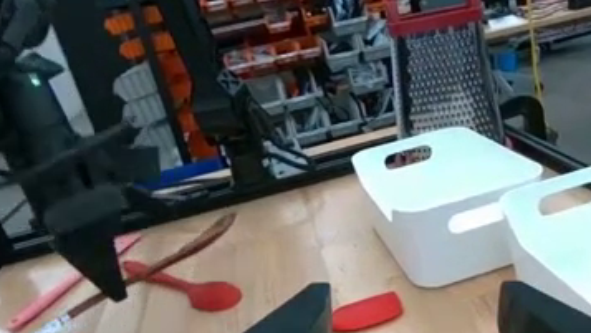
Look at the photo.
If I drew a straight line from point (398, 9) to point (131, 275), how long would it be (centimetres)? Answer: 44.6 centimeters.
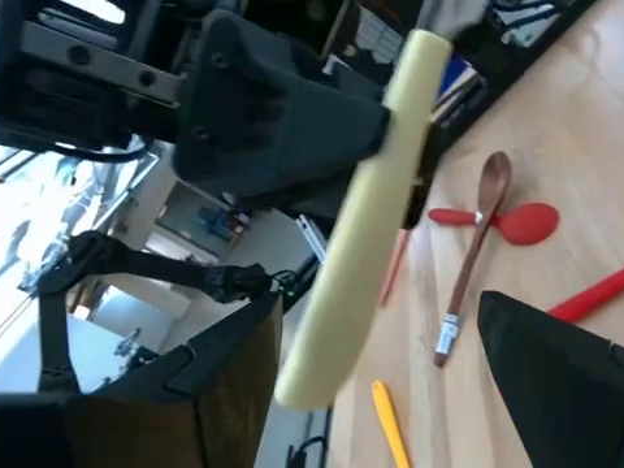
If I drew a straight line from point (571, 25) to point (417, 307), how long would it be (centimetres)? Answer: 38.5 centimeters.
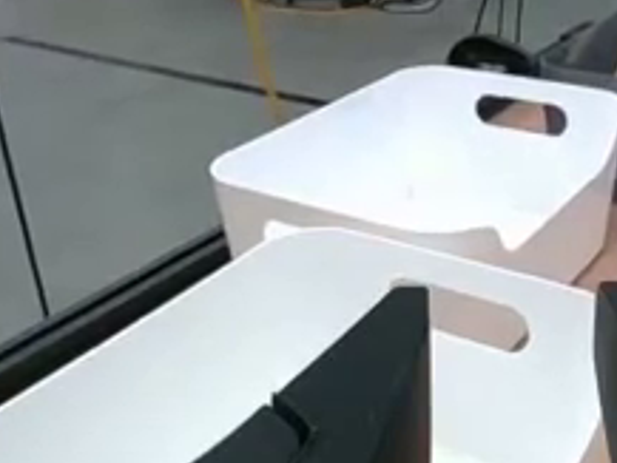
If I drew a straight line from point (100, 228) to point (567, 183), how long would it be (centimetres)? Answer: 215.5 centimeters.
